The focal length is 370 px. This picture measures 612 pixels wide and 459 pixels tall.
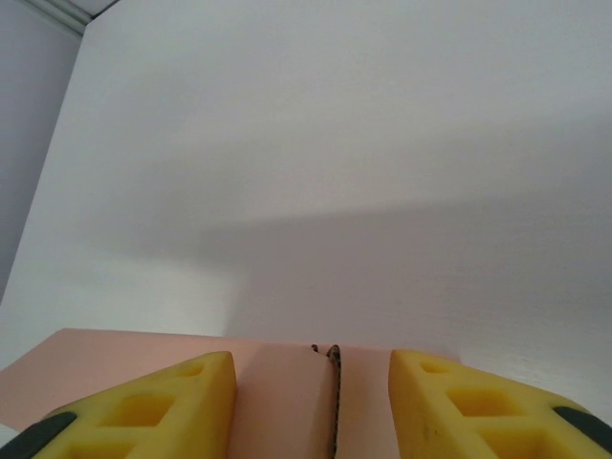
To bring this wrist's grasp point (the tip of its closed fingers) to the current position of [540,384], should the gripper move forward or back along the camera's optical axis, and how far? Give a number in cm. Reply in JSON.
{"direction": "forward", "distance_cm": 4.8}

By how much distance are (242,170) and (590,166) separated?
208 mm

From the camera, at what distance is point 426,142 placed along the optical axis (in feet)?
0.64

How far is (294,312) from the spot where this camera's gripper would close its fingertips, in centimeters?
12.4

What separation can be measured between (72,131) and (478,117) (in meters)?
0.53

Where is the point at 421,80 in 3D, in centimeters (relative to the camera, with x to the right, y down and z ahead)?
(6.3, -8.2, 20.7)

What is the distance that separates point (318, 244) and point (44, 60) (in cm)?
61.0

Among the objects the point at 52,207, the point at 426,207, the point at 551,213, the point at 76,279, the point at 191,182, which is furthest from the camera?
the point at 52,207

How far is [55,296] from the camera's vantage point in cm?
40.4

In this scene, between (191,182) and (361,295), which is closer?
(361,295)

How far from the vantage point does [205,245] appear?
0.28 meters

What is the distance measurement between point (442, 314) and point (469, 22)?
155 mm

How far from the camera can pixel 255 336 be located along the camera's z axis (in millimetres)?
228

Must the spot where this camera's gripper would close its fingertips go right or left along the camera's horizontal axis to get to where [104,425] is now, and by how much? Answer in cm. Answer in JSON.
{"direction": "left", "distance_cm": 3.5}

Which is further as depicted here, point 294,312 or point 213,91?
point 213,91

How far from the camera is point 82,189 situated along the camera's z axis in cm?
43.6

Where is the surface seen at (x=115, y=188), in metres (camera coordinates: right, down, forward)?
(-0.201, -0.041, 0.387)

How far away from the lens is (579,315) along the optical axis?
0.14 m

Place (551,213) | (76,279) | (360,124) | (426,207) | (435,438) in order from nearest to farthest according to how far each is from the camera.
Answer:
(435,438) < (551,213) < (426,207) < (360,124) < (76,279)

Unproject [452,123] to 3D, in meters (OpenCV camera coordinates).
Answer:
(0.074, -0.053, 0.190)

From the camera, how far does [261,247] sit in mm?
245

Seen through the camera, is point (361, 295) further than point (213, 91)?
No

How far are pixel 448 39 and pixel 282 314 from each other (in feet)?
0.59

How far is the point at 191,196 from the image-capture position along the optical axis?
30.6cm

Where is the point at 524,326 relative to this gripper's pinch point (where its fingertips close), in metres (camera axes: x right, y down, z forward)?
(0.086, 0.004, 0.056)

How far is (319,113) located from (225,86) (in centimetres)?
11.7

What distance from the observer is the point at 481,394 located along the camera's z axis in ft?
0.23
